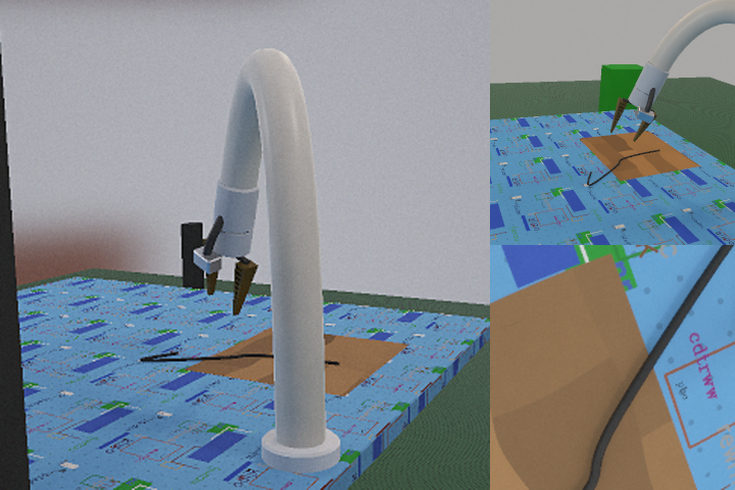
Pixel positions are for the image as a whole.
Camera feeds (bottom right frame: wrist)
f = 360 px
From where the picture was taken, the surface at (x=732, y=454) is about 20.5 cm away.
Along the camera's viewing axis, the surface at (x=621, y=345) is 17.5 cm out.
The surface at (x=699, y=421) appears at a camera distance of 19.4 cm.
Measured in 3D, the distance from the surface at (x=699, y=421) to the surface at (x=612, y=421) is 5.1 cm.
